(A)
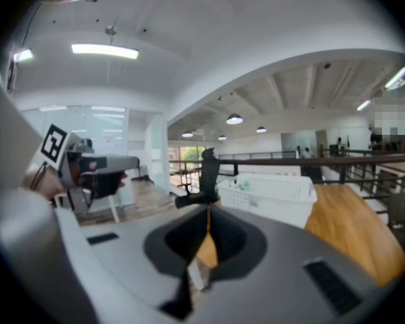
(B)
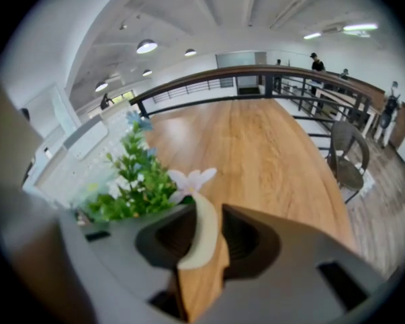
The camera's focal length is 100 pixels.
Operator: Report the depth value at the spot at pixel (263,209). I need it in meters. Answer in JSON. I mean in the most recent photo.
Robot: {"result_m": 0.17}
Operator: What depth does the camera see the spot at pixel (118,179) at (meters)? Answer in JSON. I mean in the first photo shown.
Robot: {"result_m": 0.17}
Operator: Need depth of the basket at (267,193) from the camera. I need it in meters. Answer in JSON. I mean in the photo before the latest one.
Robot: {"result_m": 0.49}
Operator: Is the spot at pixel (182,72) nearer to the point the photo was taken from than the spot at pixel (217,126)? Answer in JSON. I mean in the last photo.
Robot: {"result": false}
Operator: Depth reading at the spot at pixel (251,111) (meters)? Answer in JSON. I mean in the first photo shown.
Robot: {"result_m": 5.36}
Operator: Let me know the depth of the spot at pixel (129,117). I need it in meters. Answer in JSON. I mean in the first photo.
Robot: {"result_m": 2.45}
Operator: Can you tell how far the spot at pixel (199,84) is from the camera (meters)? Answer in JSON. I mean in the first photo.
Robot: {"result_m": 1.79}
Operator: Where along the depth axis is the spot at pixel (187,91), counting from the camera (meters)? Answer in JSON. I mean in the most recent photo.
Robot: {"result_m": 5.90}
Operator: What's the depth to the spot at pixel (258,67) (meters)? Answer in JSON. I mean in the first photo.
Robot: {"result_m": 0.89}
